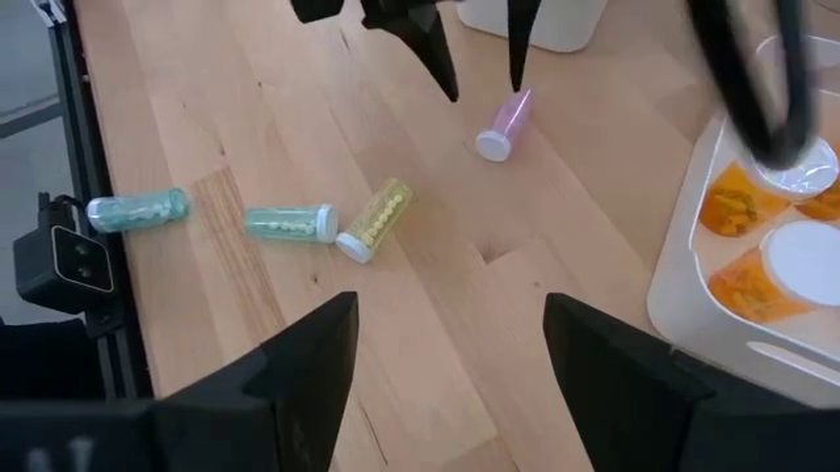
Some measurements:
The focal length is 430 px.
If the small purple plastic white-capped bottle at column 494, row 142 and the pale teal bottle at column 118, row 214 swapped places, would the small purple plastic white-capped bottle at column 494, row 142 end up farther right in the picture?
No.
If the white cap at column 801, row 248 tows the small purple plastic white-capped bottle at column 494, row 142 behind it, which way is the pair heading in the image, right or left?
Right.
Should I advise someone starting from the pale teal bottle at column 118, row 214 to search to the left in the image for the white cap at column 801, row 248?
No.
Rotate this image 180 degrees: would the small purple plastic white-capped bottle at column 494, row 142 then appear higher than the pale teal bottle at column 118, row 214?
No.
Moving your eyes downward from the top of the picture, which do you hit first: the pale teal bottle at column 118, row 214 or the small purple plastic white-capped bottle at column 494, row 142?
The small purple plastic white-capped bottle.
